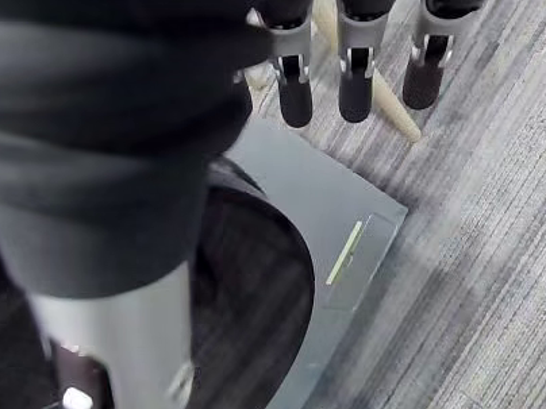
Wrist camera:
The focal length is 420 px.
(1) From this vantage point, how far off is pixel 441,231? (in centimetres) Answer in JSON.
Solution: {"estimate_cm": 60.8}
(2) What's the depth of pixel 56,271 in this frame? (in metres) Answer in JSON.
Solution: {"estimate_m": 0.065}
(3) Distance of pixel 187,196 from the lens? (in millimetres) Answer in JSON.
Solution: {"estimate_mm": 66}
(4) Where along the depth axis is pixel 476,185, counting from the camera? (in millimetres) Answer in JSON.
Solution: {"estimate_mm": 600}
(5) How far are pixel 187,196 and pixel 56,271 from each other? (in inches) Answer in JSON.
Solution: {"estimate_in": 0.9}
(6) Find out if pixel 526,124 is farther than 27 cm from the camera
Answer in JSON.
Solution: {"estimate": true}
